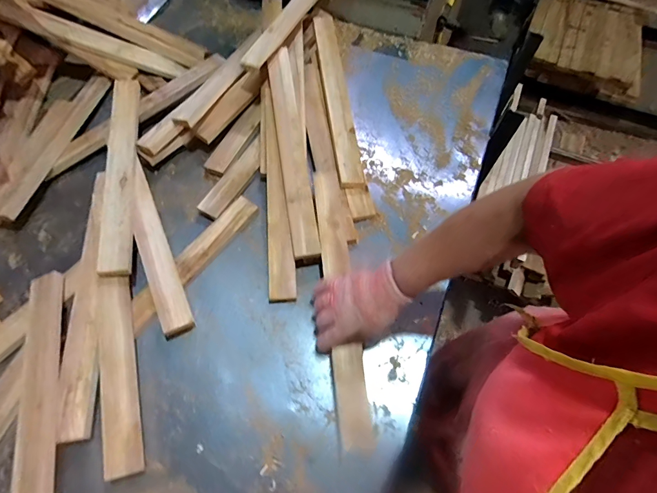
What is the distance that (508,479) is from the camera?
22.5cm

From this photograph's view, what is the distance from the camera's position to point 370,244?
71.9 centimetres

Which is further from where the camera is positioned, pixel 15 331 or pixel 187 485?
pixel 15 331

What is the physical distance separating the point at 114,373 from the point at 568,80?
7.043ft

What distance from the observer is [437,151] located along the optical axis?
848 millimetres

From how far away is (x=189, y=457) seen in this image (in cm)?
55.0

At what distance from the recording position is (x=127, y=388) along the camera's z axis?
578mm

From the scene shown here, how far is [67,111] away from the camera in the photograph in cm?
89.7

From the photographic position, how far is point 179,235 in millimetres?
714

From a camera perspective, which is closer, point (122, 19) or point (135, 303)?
point (135, 303)

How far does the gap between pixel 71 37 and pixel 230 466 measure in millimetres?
1027

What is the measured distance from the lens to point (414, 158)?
83.5 cm

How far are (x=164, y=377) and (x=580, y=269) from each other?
1.983 feet

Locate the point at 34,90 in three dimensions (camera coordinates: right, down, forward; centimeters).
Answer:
(-73.6, -39.2, 90.1)

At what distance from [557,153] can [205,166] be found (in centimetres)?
104.3

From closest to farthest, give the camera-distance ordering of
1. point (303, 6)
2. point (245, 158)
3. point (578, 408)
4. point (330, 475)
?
point (578, 408)
point (330, 475)
point (245, 158)
point (303, 6)

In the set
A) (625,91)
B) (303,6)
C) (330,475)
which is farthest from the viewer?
(625,91)

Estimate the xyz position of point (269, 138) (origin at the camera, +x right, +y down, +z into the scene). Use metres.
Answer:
(-0.128, -0.234, 0.780)

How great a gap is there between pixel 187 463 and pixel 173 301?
254 millimetres

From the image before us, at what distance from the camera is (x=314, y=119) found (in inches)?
33.68

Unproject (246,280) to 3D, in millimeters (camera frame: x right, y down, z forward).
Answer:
(-158, 65, 691)

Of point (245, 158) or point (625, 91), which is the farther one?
point (625, 91)

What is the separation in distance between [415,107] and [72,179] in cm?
83.0
